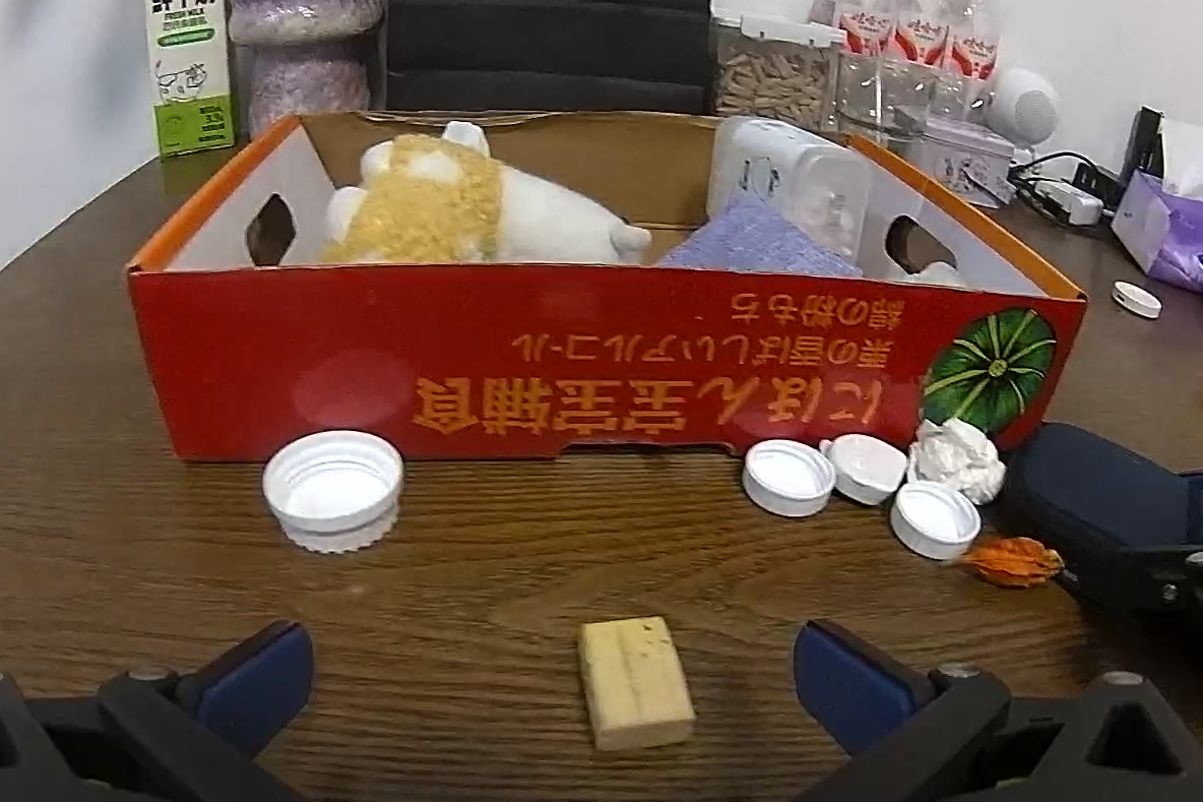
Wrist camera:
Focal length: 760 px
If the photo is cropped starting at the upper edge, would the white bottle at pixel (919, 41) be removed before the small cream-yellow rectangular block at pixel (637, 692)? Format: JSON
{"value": "yes"}

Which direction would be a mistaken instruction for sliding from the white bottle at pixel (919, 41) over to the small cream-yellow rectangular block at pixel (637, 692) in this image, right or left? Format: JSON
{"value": "right"}

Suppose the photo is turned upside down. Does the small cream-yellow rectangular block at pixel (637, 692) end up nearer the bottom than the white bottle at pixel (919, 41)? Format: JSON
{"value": "no"}

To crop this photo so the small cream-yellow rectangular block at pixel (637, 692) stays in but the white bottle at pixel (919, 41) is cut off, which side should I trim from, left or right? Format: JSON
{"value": "right"}

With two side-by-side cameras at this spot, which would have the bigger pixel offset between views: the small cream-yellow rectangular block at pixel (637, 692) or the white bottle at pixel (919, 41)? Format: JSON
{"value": "the small cream-yellow rectangular block"}

